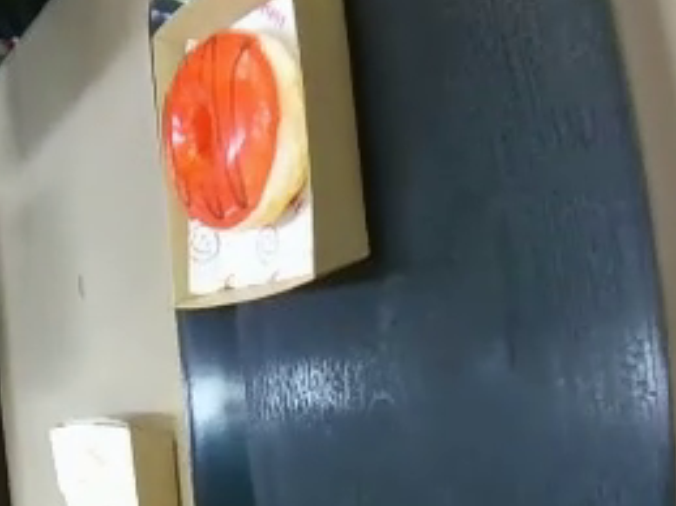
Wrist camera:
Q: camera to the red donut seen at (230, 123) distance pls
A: 0.41 m
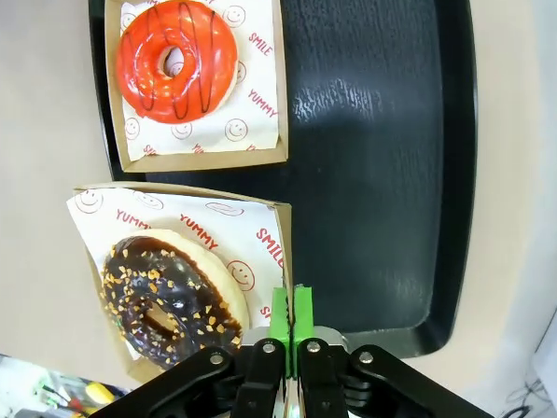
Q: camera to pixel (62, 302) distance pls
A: 0.36 m
